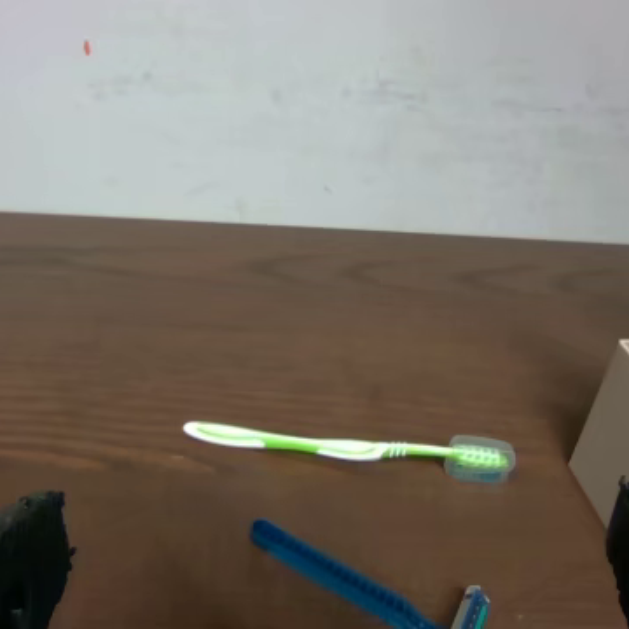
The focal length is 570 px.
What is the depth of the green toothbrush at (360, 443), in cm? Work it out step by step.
Actual size ≈ 19.4 cm
Opposite edges: (186, 422), (514, 463)
Apparent size = √((514 - 186)² + (463 - 422)²) = 331 px
Distance from the camera = focal length × actual size / apparent size = 570 × 19.4 / 331 = 33.4 cm
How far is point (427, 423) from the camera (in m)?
0.36
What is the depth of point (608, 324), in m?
0.48
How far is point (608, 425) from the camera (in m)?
0.30
